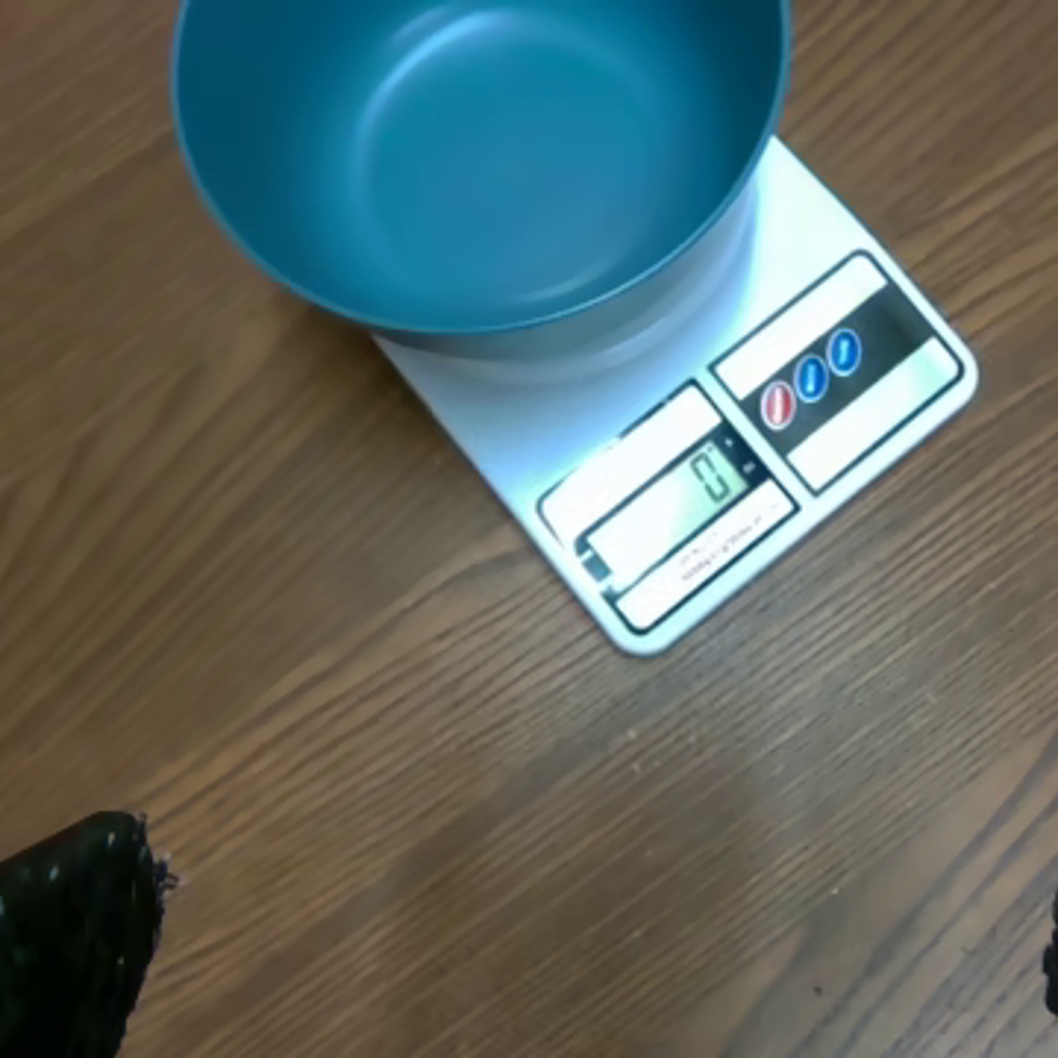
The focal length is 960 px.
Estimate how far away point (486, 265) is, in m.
0.309
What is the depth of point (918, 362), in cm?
31.5
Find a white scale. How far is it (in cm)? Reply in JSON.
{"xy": [668, 451], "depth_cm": 31.1}
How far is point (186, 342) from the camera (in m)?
0.350
